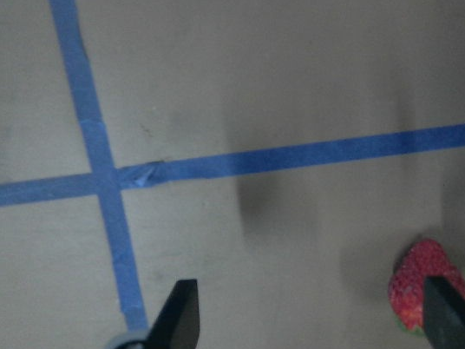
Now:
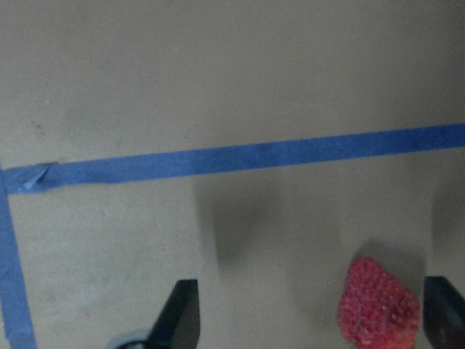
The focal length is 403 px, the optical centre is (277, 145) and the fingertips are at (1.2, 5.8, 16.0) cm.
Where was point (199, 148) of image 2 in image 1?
[288, 145]
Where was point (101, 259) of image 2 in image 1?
[201, 245]
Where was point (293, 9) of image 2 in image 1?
[376, 12]
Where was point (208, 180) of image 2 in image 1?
[298, 173]
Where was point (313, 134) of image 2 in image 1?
[393, 130]
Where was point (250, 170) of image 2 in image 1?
[335, 164]
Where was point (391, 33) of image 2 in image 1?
out of view
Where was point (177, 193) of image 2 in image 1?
[269, 185]
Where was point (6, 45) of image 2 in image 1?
[118, 59]
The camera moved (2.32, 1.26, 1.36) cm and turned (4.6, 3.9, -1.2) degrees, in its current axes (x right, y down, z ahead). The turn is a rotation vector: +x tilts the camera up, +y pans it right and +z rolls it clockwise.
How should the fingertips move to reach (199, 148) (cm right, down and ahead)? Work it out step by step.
Same point in image 1: (288, 145)
Lens distortion: small
Corrected for the turn = (288, 145) rotated by (-4.6, -3.9, 1.2) degrees = (260, 177)
Parallax in x = 260 - 199 = 61 px
Pixels from centre = 260 - 277 = -17 px
Depth = (focal length · move right - pixels from centre · move ahead) / parallax = (403 · 2.32 - (-17) · 1.36) / 61 = (934.96 - (-23.12)) / 61 = 958.08 / 61 = 15.7 cm
Right of the camera = (x - centre x) · depth / focal length = (199 - 277) · 15.7 / 403 = -3.0 cm
Down from the camera = (y - centre y) · depth / focal length = (148 - 145) · 15.7 / 403 = 0.1 cm
Offset = (right, down, depth) - fingertips = (-3.0, 0.1, 15.7) - (1.2, 5.8, 16.0) = (-4.2, -5.7, -0.3) cm
Would the fingertips close on that exact spot? no
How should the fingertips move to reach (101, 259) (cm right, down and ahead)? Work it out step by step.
Same point in image 1: (201, 245)
Lens distortion: small
Corrected for the turn = (201, 245) rotated by (-4.6, -3.9, 1.2) degrees = (167, 280)
Parallax in x = 167 - 101 = 66 px
Pixels from centre = 167 - 277 = -110 px
Depth = (focal length · move right - pixels from centre · move ahead) / parallax = (403 · 2.32 - (-110) · 1.36) / 66 = (934.96 - (-149.6)) / 66 = 1084.56 / 66 = 16.4 cm
Right of the camera = (x - centre x) · depth / focal length = (101 - 277) · 16.4 / 403 = -7.2 cm
Down from the camera = (y - centre y) · depth / focal length = (259 - 145) · 16.4 / 403 = 4.6 cm
Offset = (right, down, depth) - fingertips = (-7.2, 4.6, 16.4) - (1.2, 5.8, 16.0) = (-8.4, -1.2, 0.4) cm
Would the fingertips close on that exact spot? no
